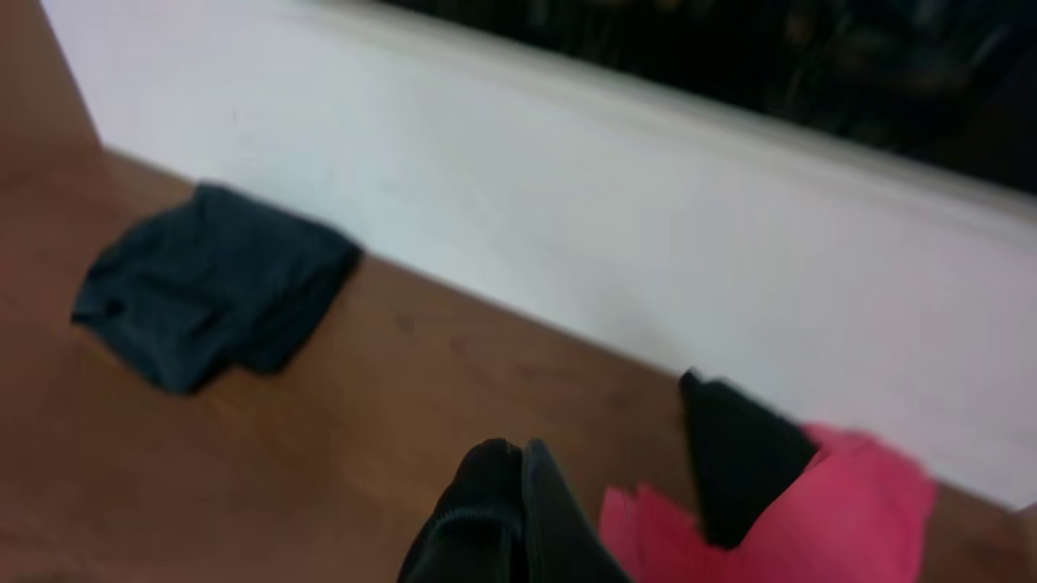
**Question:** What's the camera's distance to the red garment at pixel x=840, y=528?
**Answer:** approximately 61.2 cm

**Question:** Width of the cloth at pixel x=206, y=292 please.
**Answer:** approximately 28.2 cm

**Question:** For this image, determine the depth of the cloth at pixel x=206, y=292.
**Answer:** approximately 71.4 cm

